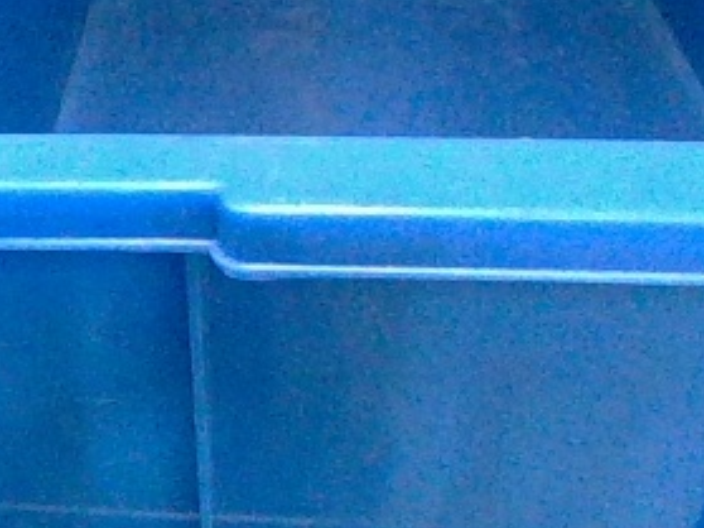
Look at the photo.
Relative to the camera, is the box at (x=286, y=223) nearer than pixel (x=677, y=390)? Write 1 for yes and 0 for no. 1
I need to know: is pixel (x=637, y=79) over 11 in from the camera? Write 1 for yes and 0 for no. 1
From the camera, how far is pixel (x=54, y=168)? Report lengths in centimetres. 16.9 cm
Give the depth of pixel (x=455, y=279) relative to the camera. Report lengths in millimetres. 190 mm
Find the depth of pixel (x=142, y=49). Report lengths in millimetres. 522 mm
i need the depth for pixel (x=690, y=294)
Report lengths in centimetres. 19.9 cm
